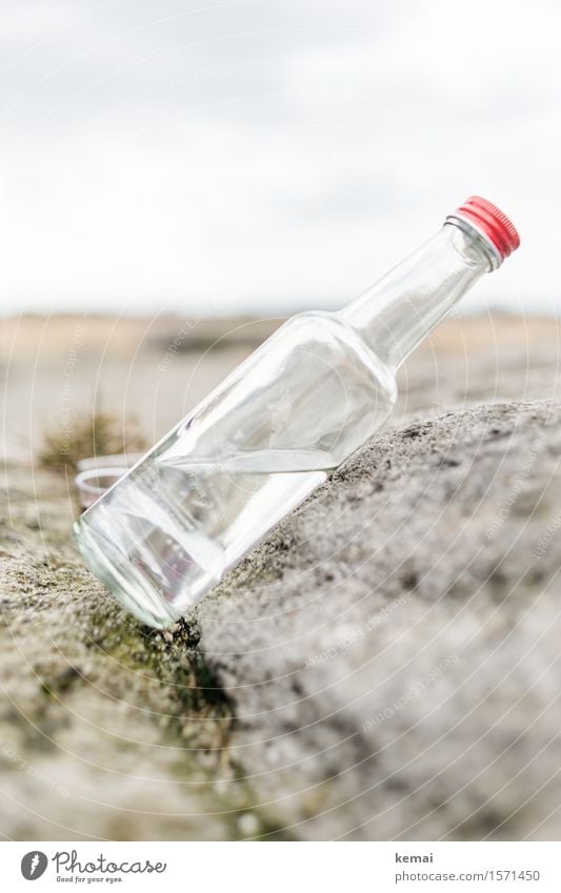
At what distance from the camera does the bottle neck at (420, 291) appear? around 54.8 cm
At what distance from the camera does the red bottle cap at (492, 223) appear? around 53.6 cm
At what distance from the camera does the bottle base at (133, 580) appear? around 55.8 cm
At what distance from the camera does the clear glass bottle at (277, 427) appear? around 56.8 cm
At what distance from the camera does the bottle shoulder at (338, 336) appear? around 56.0 cm
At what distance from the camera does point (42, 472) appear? around 71.7 cm
